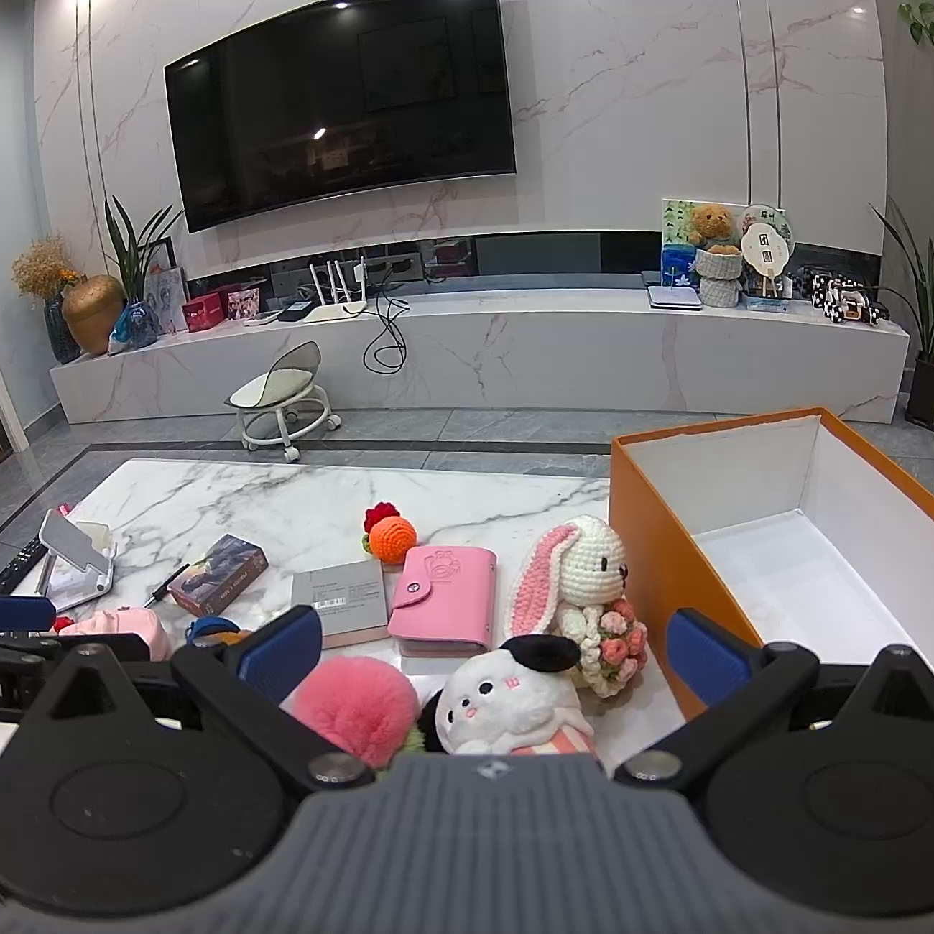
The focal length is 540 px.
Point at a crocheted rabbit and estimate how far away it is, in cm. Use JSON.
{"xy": [571, 585], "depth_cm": 32.4}
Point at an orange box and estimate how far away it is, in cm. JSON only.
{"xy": [779, 526], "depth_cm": 46.5}
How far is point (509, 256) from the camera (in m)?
1.649
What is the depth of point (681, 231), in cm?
144.5
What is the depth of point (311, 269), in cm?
169.8
